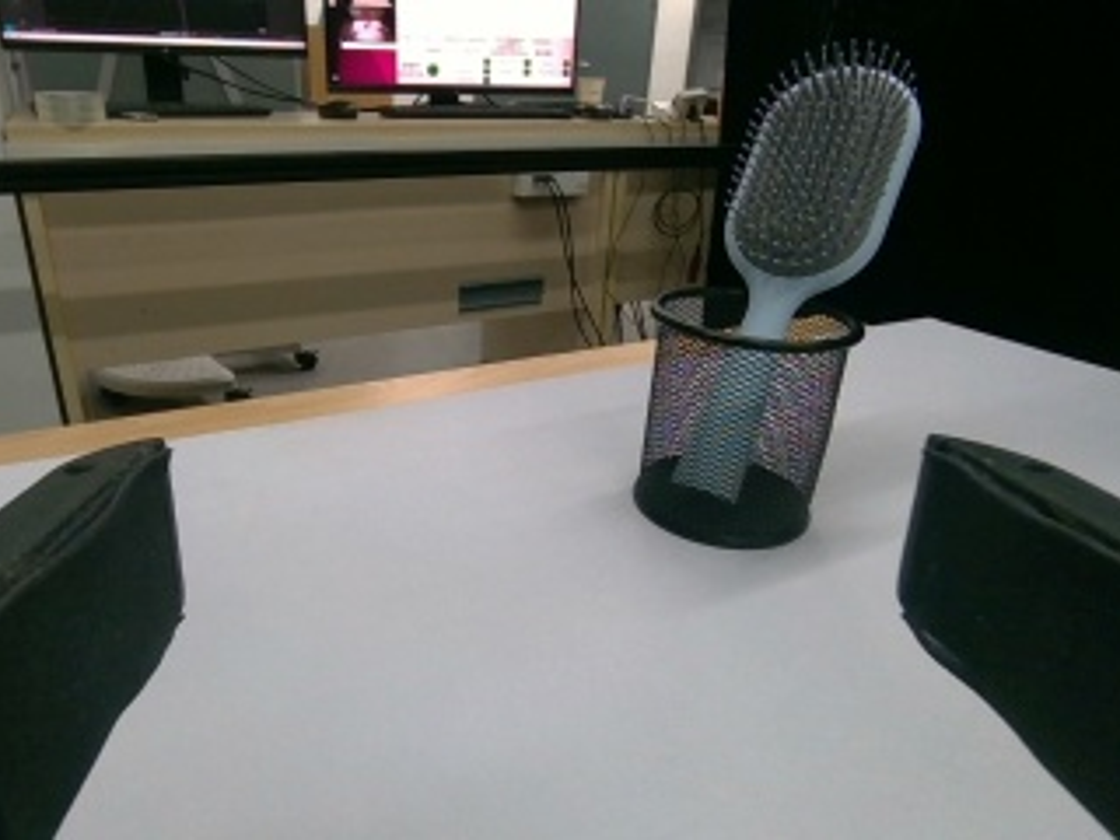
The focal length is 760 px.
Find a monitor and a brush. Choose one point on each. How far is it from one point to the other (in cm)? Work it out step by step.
Monitor: pixel (442, 50), depth ≈ 172.0 cm
Brush: pixel (834, 134), depth ≈ 34.3 cm
Offset in the image plane ≈ 73.9 cm
Depth offset = 172.0 - 34.3 = 137.7 cm
Distance = √(offset in the image plane² + depth offset²) = √(73.9² + 137.7²) = 156.3 cm
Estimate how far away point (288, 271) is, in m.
1.47
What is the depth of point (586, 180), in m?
1.62
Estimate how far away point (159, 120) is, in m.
1.34
